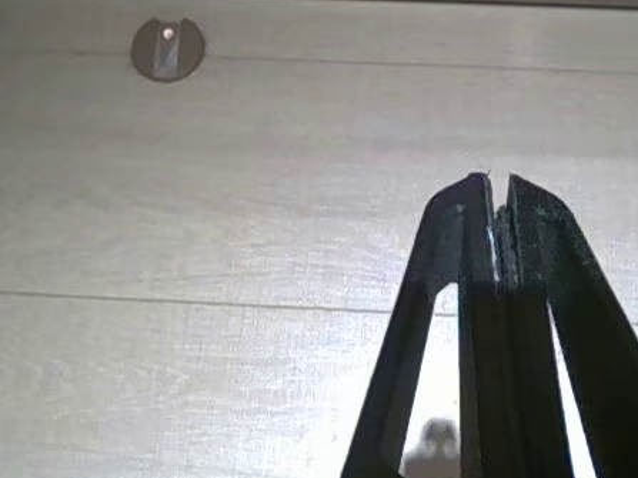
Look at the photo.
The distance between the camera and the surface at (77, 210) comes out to 0.719 metres.
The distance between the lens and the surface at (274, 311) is 0.680 metres.
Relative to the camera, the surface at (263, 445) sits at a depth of 0.655 metres.
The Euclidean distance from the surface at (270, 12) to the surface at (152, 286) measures 0.235 metres.
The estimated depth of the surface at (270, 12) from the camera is 0.744 metres.
